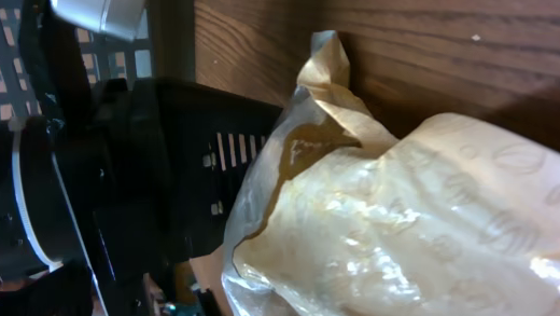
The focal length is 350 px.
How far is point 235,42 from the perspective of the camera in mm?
253

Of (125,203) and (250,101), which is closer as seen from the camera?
(125,203)

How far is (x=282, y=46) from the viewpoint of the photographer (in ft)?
0.64

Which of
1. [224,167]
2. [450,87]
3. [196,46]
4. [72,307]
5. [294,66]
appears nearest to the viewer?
[72,307]

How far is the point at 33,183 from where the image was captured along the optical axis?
0.365ft

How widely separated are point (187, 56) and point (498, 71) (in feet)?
1.00

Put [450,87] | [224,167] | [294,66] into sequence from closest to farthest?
[450,87] → [224,167] → [294,66]

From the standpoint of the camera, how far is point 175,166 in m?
0.12

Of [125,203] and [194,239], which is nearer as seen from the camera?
[125,203]

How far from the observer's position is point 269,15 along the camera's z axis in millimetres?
202

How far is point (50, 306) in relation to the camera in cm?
7.6

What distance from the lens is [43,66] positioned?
10.0 cm

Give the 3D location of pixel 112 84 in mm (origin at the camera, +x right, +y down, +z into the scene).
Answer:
(-76, -33, 157)

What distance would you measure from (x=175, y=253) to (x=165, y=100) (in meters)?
0.06

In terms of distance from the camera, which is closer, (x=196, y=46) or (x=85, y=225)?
(x=85, y=225)

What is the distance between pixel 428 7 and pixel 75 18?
107 mm

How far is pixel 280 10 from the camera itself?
192mm

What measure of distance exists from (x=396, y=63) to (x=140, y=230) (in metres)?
0.10

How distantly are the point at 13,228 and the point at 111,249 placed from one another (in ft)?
0.13

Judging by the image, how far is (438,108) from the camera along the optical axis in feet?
0.38

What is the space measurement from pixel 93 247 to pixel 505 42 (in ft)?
0.42

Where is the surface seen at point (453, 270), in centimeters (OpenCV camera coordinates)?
(3.8, 2.4, 7.7)

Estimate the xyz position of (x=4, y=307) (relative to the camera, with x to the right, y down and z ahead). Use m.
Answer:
(-0.054, 0.030, 0.068)
